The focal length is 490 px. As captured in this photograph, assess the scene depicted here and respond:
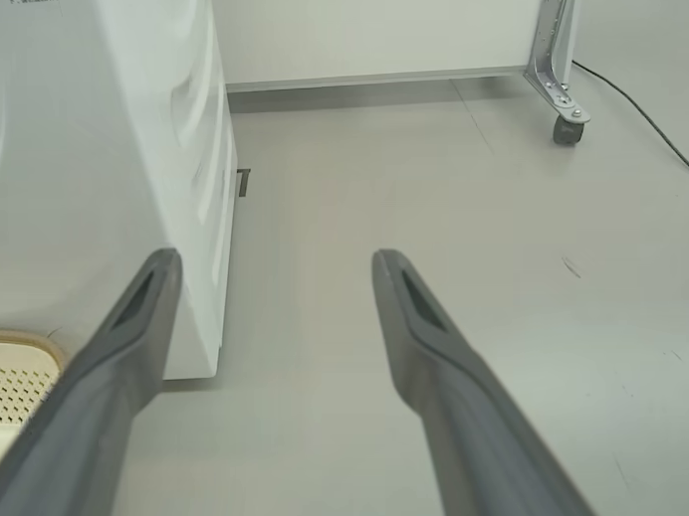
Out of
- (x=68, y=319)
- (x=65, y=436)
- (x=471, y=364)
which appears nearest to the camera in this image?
(x=65, y=436)

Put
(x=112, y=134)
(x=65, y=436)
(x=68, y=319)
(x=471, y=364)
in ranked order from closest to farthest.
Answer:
(x=65, y=436), (x=471, y=364), (x=112, y=134), (x=68, y=319)

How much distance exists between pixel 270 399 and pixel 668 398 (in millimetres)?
397

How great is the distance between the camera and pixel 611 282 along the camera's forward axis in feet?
2.181

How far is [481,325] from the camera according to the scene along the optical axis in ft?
1.987

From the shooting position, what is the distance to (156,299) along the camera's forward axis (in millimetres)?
83

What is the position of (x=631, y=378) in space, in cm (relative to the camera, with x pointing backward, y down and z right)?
(-56.7, 12.2, 29.0)

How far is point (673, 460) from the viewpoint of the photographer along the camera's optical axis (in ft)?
1.659

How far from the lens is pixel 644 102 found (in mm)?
979

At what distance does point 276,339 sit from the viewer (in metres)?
0.575

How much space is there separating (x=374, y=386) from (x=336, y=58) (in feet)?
1.984

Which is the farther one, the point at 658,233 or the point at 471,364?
the point at 658,233

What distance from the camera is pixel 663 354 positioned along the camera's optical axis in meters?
0.591

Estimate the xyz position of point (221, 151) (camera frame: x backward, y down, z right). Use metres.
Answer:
(-0.636, -0.143, -0.164)

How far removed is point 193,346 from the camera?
0.459m

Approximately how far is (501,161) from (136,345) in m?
0.839

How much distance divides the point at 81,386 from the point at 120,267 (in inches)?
13.30

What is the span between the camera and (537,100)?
3.270 ft

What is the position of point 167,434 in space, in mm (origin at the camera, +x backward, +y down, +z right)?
(-484, 178, -176)

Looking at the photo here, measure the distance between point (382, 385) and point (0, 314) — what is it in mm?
378

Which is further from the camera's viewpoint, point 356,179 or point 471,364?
point 356,179

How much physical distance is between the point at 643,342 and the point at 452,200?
29.6 centimetres
